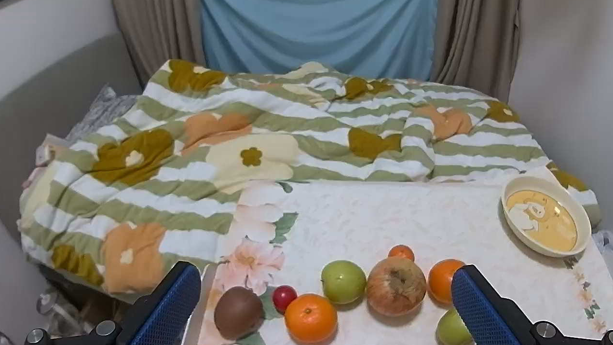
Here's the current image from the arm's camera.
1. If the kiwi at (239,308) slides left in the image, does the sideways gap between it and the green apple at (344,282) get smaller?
no
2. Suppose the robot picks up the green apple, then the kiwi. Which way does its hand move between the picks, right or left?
left
